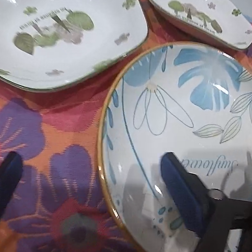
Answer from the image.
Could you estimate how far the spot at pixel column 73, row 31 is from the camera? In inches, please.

7.1 inches

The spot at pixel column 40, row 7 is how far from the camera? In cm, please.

18.8 centimetres

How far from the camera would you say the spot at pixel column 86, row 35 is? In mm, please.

181 millimetres

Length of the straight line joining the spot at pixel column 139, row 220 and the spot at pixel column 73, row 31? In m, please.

0.186 metres

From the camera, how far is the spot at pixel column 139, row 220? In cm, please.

11.8 centimetres

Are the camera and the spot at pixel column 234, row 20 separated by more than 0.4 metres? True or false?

false

